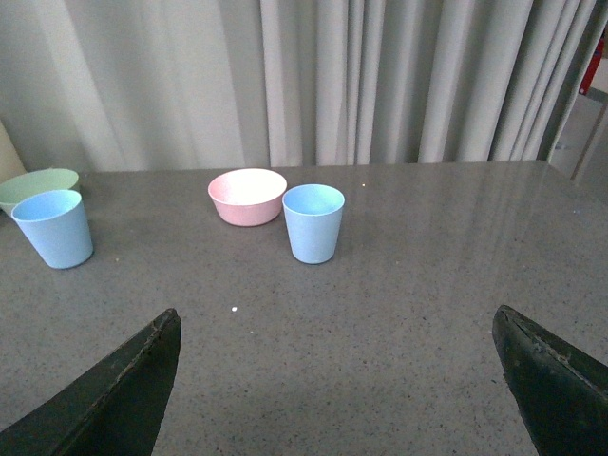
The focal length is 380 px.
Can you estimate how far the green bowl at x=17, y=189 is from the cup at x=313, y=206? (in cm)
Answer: 49.2
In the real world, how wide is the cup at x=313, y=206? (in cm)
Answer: 6.4
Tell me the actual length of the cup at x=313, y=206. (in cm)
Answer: 10.4
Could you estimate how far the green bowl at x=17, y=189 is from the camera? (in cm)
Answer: 61.0
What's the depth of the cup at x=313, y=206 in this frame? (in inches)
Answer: 19.9
